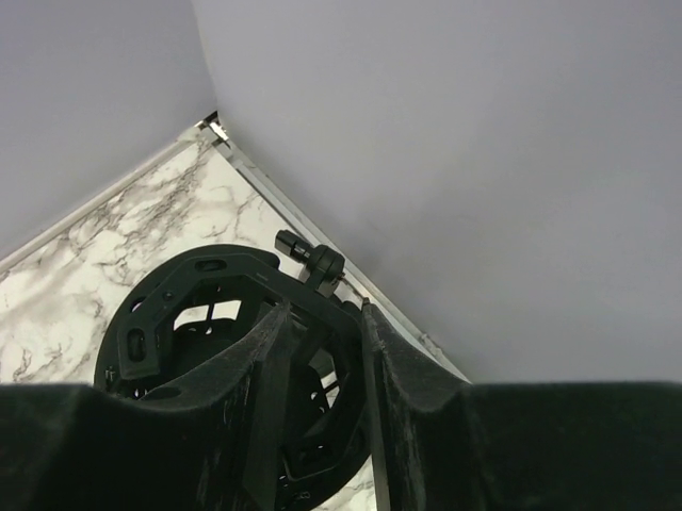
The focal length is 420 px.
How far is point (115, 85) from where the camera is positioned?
389 mm

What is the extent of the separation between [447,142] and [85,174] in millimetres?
385

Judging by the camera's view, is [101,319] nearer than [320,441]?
No

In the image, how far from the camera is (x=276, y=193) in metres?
0.518

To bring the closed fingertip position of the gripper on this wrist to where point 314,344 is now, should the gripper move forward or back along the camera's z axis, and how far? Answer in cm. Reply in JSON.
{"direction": "forward", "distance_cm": 3.3}

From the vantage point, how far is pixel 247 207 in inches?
19.48

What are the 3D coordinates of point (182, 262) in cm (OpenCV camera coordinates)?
(-6.7, 0.2, 17.2)

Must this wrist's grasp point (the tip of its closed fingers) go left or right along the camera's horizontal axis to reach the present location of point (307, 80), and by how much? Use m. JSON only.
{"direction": "left", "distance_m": 0.024}

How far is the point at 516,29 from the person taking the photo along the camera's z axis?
7.46 inches

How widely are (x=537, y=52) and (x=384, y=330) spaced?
15.7 centimetres

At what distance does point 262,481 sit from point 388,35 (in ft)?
0.800

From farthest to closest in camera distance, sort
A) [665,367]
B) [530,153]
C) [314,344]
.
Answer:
1. [665,367]
2. [530,153]
3. [314,344]

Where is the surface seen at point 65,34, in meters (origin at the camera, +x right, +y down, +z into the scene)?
(-0.215, -0.173, 0.320)

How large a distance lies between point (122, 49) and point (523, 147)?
0.348 meters

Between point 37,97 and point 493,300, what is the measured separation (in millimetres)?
416

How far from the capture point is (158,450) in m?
0.046

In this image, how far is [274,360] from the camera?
0.103 meters

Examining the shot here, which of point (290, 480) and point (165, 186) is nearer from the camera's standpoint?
point (290, 480)

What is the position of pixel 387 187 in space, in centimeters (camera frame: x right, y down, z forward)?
(3.7, -6.0, 36.0)

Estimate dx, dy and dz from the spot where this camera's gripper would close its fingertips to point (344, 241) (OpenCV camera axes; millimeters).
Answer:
(7, -40, 354)

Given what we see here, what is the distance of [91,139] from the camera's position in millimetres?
416

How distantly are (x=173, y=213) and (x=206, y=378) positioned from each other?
437 millimetres

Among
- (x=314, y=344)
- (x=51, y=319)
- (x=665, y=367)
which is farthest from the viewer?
(x=51, y=319)

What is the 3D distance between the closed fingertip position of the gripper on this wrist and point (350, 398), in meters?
0.047

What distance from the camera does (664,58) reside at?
15.7cm

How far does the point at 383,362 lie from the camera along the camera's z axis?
0.091 metres

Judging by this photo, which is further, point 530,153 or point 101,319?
point 101,319
